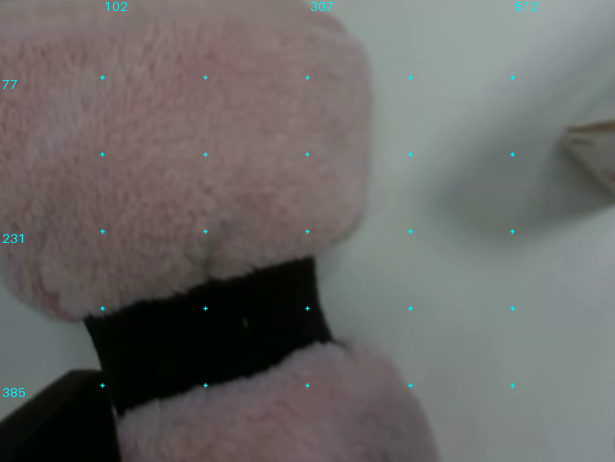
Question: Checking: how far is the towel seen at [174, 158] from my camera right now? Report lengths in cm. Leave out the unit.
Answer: 13.2

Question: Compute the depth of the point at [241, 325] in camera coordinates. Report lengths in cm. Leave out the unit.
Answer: 14.9

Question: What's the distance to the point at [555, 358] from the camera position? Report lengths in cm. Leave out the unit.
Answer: 18.4

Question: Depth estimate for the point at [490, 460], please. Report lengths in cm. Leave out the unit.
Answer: 18.6

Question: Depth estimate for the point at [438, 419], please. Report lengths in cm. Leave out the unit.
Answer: 18.8

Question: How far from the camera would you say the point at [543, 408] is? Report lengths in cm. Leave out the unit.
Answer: 18.4

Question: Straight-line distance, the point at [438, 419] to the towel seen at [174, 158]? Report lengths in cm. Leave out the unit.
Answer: 10.6

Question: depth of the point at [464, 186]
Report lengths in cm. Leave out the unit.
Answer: 18.7

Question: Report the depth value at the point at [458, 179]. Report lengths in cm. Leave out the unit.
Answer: 18.7

